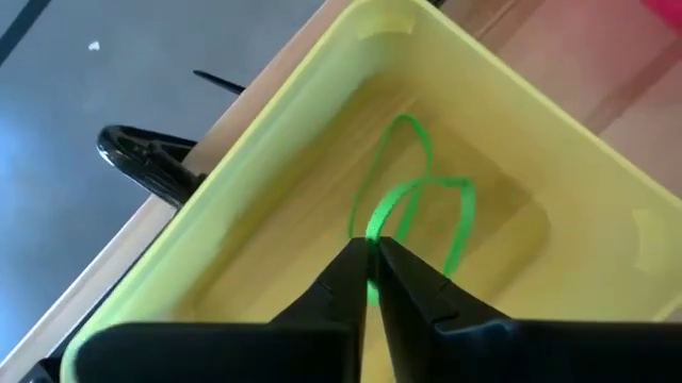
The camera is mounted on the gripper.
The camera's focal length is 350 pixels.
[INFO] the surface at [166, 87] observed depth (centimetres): 114
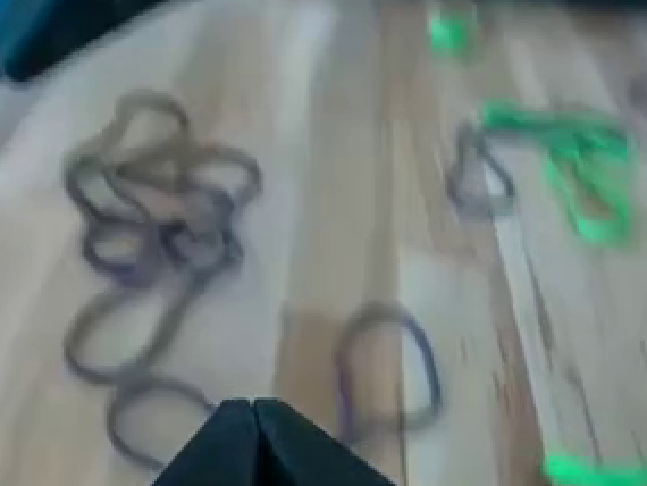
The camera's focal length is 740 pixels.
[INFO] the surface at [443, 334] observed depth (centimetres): 28
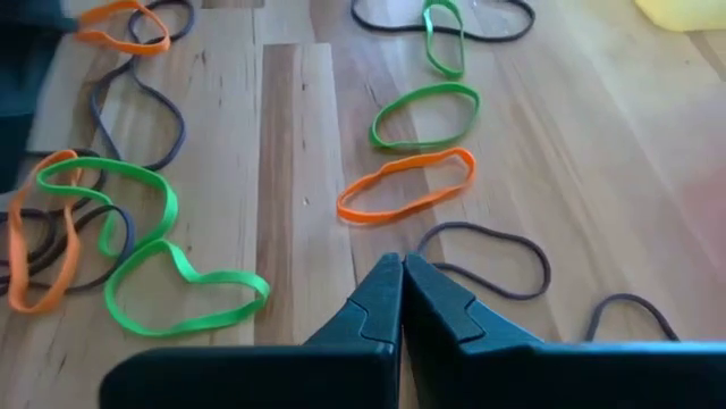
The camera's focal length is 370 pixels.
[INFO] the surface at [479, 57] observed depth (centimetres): 25
